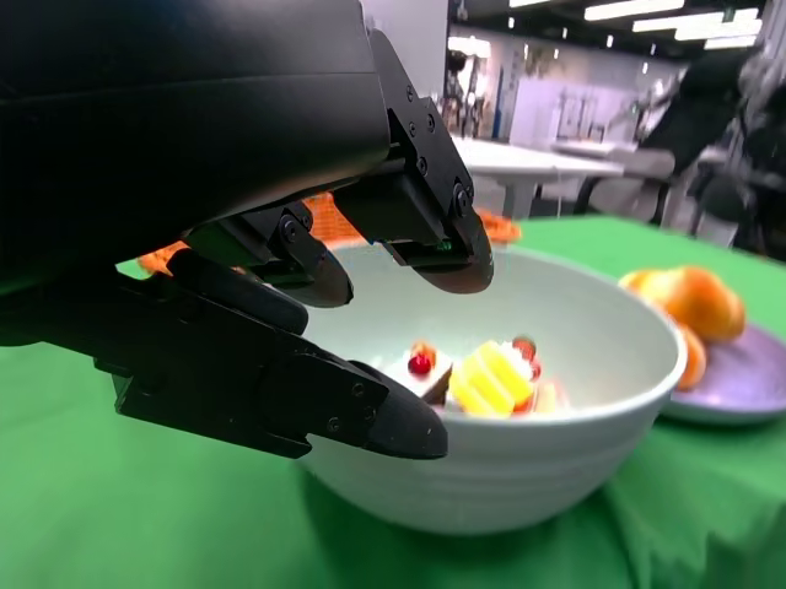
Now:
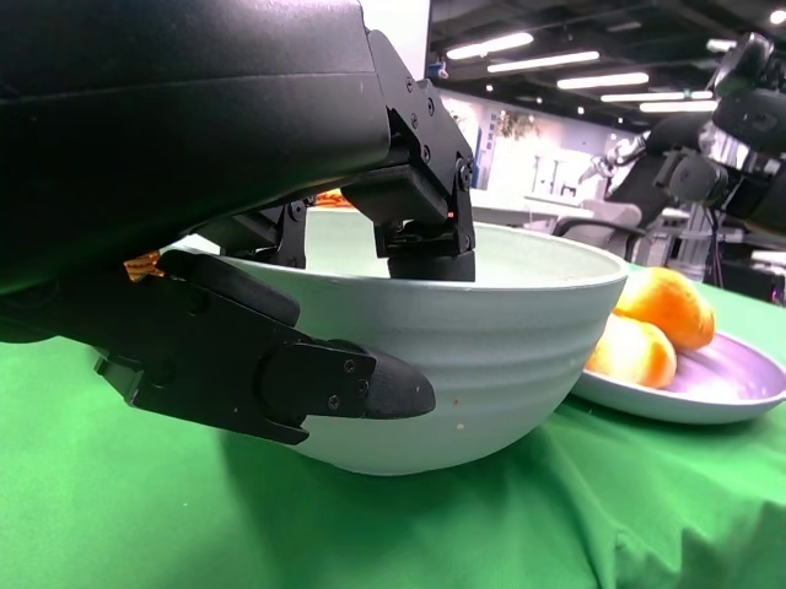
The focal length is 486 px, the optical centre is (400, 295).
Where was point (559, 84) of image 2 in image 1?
[586, 14]
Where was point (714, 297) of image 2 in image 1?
[747, 273]
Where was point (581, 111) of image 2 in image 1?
[610, 41]
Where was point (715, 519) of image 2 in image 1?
[737, 519]
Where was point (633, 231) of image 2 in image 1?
[665, 181]
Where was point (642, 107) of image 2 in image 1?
[678, 35]
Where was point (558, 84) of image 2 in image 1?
[585, 14]
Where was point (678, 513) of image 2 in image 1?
[704, 517]
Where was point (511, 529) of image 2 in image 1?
[561, 538]
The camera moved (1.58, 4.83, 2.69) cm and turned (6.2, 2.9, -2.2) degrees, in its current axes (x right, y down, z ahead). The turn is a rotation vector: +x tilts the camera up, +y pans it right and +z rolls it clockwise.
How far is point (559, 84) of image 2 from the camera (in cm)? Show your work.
In image 1: (586, 14)
Lens distortion: small
Without the rotation = (586, 14) rotated by (-6.2, -2.9, 2.2) degrees = (558, 91)
Shift in y = 91 - 84 = 7 px, too small to triangulate
Estimated depth: about 520.4 cm
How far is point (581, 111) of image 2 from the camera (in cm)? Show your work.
In image 1: (610, 41)
Lens distortion: small
Without the rotation = (610, 41) rotated by (-6.2, -2.9, 2.2) degrees = (580, 116)
Shift in y = 116 - 111 = 5 px, too small to triangulate
Estimated depth: about 532.6 cm
